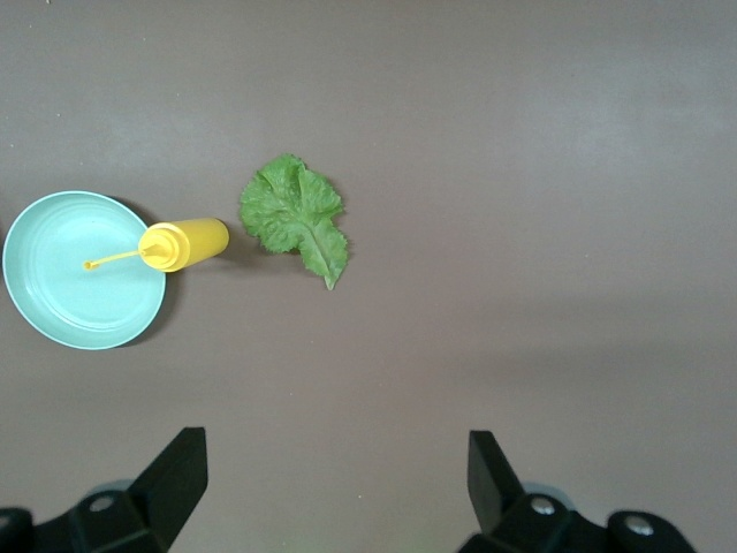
Q: Looking at this picture, how long is the green lettuce leaf?
A: I'd say 145 mm.
Q: How wide must the gripper open to fit around the green lettuce leaf?
A: I'd say 102 mm.
